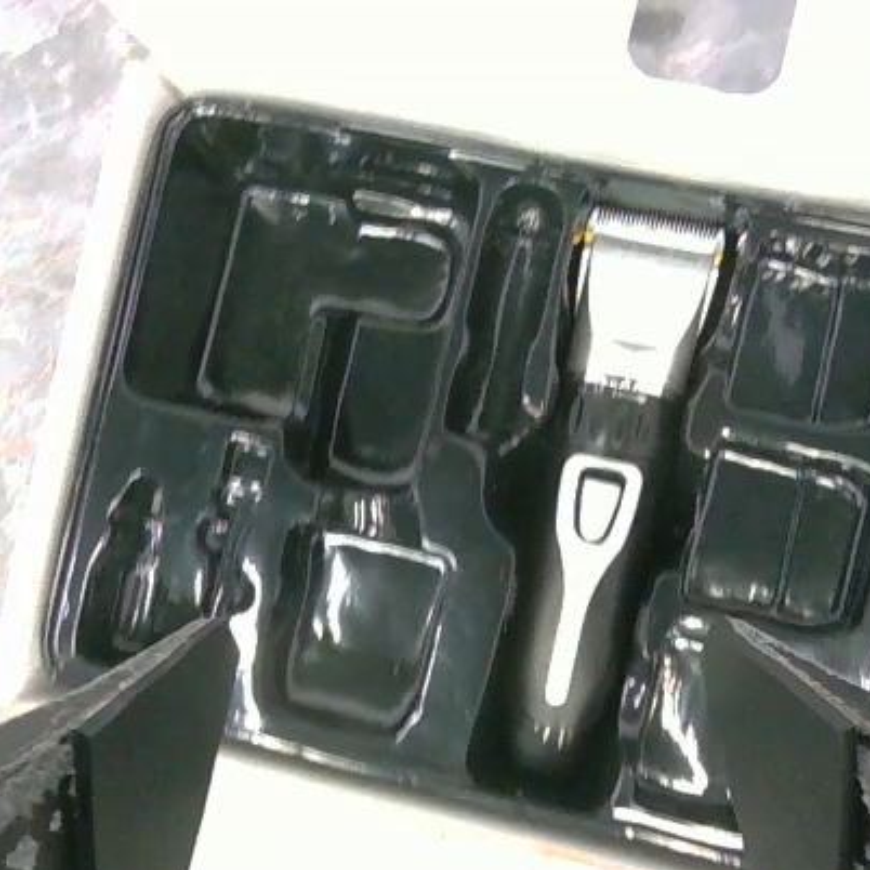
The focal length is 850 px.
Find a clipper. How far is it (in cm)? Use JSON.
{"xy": [648, 265], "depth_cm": 26.1}
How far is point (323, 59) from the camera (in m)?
0.251
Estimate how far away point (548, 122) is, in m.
0.248
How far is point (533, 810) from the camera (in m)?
0.249
